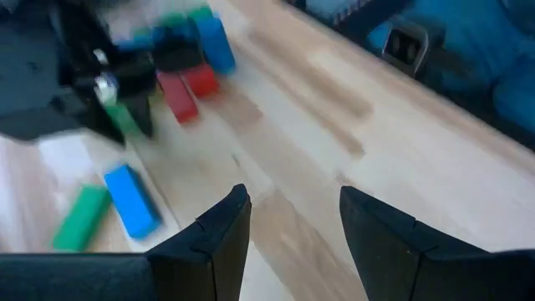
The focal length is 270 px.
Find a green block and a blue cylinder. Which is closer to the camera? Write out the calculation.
Green block: at (78, 227), depth ≈ 23.6 cm
Blue cylinder: at (211, 30), depth ≈ 28.5 cm
Depths: 23.6 < 28.5
Closer to the camera: green block
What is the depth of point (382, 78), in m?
0.297
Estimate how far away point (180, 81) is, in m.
0.315
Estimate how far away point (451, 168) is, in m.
0.235
